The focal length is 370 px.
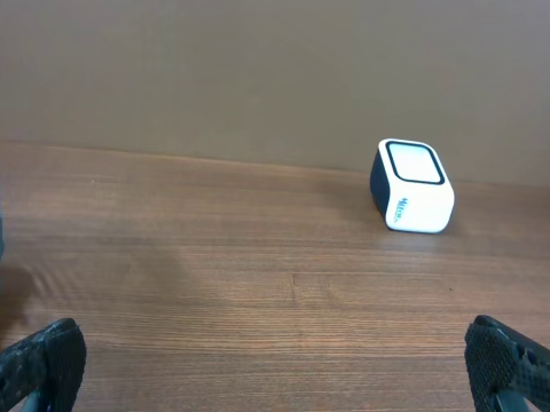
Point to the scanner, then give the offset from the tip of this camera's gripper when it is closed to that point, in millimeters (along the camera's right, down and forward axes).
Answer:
(411, 188), offset (177, -57, 384)

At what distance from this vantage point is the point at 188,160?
0.61 meters

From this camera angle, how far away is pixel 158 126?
599 millimetres

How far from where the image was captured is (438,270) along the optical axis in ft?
1.42

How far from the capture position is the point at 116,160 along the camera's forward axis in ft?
1.88

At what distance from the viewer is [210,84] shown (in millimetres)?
571

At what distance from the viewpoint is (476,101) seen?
24.01 inches

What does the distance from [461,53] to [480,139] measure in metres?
0.16

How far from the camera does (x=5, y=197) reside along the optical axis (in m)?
0.45

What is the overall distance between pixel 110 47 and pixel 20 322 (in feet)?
1.32

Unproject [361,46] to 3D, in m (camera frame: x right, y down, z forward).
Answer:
(0.130, -0.240, 0.556)

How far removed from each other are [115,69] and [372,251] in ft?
1.48

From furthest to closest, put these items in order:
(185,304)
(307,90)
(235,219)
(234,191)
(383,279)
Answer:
(307,90), (234,191), (235,219), (383,279), (185,304)

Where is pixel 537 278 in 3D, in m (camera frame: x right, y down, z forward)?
(0.318, 0.088, 0.444)

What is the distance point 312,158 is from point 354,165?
78mm

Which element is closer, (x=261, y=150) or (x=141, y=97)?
(x=141, y=97)

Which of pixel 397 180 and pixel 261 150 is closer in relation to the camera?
pixel 397 180

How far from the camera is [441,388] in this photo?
0.29 m
